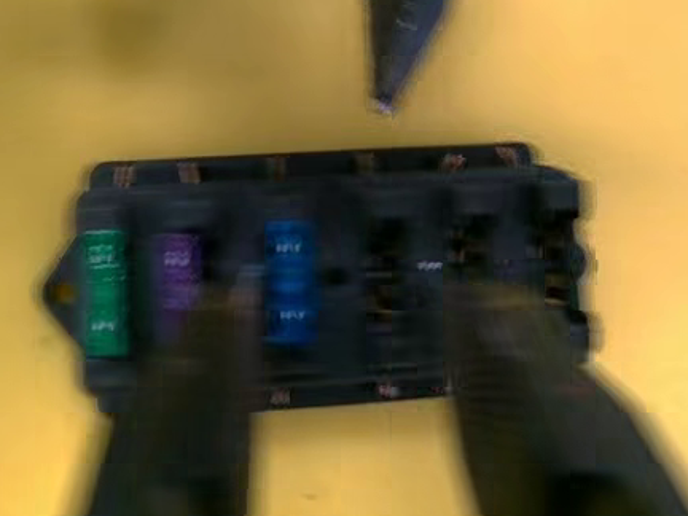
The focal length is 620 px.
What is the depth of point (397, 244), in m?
0.115
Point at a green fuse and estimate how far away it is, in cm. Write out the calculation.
Position in the image: (104, 246)
Opposite edges: (103, 229), (107, 355)
Size in pixels = √((107 - 103)² + (355 - 229)²) = 126 px
Actual size ≈ 2.2 cm
Distance = focal length · actual size / size in pixels = 620 · 2.2 / 126 = 10.8 cm
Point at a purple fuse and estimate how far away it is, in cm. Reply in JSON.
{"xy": [179, 250], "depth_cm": 10.9}
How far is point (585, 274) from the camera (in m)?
0.121
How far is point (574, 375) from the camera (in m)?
0.067
